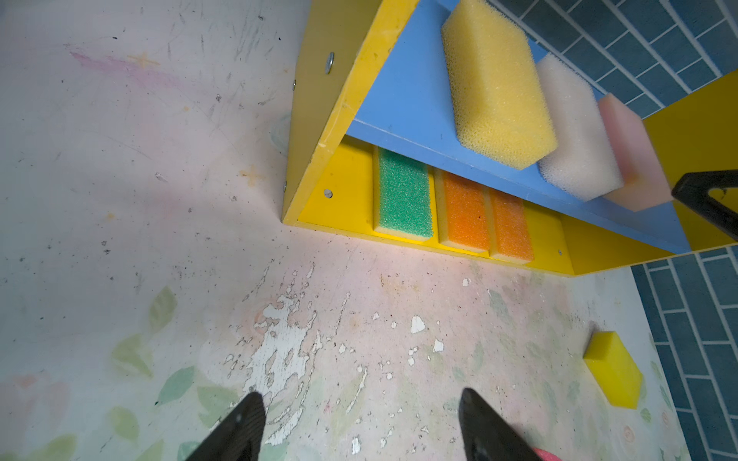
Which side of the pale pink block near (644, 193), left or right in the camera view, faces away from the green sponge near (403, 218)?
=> right
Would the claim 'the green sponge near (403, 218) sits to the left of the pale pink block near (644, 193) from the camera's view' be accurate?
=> yes
